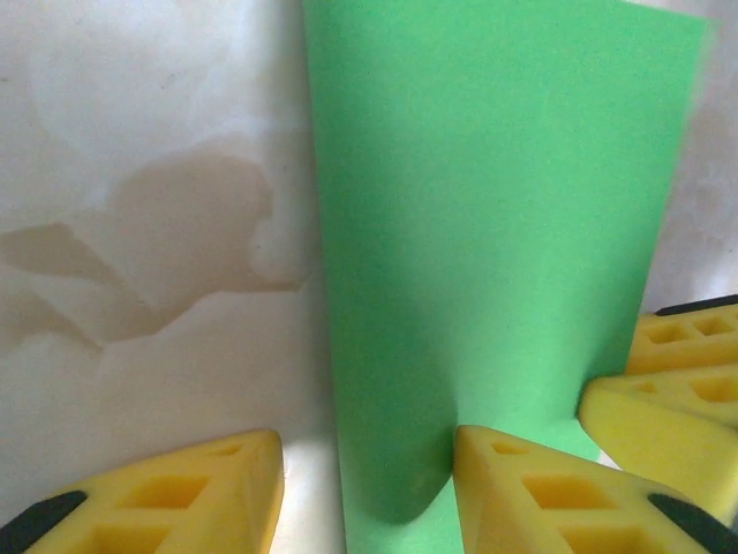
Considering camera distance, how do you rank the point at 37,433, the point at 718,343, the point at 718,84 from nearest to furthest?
the point at 37,433 → the point at 718,343 → the point at 718,84

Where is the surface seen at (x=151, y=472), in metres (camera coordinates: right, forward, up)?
(-0.033, 0.070, -0.030)

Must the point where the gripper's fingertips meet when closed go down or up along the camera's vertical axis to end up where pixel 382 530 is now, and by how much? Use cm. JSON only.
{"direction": "down", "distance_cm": 2.4}

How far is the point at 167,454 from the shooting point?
0.076 meters

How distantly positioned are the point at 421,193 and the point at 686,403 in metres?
0.082

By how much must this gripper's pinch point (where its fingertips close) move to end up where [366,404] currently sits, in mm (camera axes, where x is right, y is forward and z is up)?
(0, -1, 9)

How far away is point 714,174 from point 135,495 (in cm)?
21.9

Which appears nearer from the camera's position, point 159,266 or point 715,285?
point 159,266

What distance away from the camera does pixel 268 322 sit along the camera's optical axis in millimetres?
85

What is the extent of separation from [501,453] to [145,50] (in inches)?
3.34

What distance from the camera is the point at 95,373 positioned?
7.1 centimetres

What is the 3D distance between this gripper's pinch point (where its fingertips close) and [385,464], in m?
0.008

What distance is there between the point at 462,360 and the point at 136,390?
66 mm

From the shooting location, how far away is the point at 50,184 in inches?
2.44

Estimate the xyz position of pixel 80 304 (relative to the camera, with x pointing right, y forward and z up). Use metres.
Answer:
(-0.042, 0.067, -0.003)

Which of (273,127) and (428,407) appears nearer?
(273,127)

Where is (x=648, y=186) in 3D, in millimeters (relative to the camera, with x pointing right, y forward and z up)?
(83, 130, 27)

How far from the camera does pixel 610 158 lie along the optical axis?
114mm

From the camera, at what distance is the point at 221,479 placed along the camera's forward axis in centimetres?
6.8

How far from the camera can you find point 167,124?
0.224ft

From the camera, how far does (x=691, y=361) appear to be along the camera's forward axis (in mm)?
126

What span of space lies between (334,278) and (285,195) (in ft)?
0.058

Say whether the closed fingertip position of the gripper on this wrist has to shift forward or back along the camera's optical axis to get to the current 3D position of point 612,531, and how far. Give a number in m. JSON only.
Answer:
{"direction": "back", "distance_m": 0.036}

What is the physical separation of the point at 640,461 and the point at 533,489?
2.36 inches

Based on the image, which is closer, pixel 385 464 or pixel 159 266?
pixel 159 266

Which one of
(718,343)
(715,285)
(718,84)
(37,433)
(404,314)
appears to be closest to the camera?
(37,433)

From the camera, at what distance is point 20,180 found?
0.060 meters
